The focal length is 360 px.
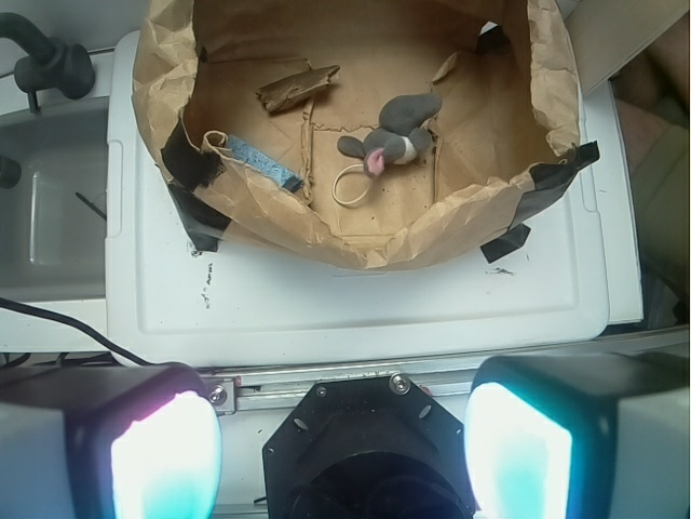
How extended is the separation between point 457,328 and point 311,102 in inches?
8.53

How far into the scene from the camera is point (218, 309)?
28.3 centimetres

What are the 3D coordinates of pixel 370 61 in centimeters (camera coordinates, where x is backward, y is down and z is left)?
(-28.8, -16.8, -3.5)

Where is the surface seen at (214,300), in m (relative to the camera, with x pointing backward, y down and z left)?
(-0.283, 0.028, 0.091)

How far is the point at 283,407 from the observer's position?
278mm

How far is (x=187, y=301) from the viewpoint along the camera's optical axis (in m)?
0.284

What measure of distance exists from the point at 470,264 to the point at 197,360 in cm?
23.1

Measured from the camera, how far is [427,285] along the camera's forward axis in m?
0.282

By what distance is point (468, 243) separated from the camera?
0.600ft

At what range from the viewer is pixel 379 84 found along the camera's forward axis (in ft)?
0.947

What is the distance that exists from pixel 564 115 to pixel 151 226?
293 millimetres

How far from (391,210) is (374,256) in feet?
0.439

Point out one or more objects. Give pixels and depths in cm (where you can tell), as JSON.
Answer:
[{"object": "gray animal", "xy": [395, 135], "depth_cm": 25.9}, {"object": "sink", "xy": [53, 207]}]

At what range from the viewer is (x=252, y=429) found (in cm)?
27.8

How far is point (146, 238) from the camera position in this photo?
28.9 cm
